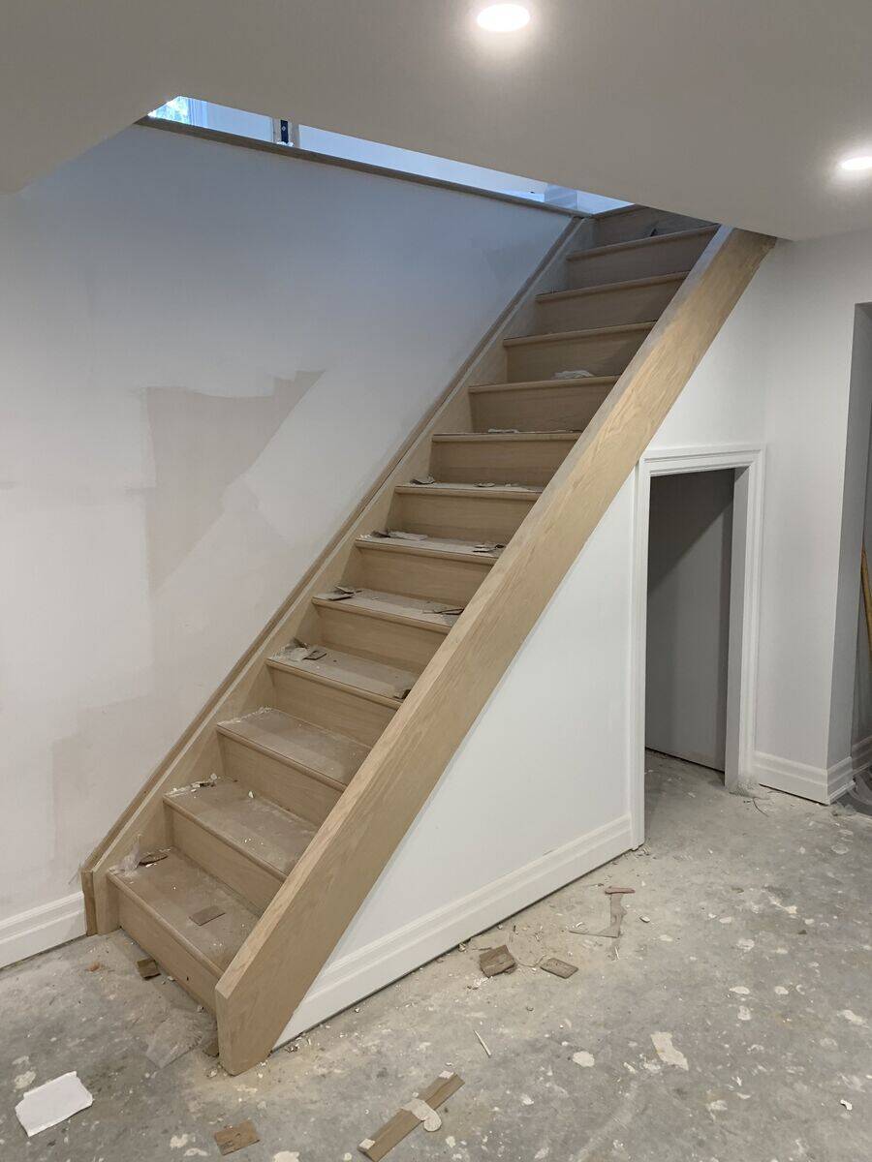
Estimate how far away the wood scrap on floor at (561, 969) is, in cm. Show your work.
Edge pixels: (541, 961), (575, 974)
Real size ≈ 10.8 cm
Size in the image = sqrt((575 - 541)^2 + (974 - 961)^2) = 36 px
Focal length ≈ 870 px
Depth = focal length * real size / size in the image = 870 * 10.8 / 36 = 261.0 cm
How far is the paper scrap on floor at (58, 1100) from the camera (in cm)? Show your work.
Edge pixels: (18, 1121), (86, 1087)
Real size ≈ 18.6 cm
Size in the image = sqrt((86 - 18)^2 + (1121 - 1087)^2) = 76 px
Depth = focal length * real size / size in the image = 870 * 18.6 / 76 = 212.9 cm
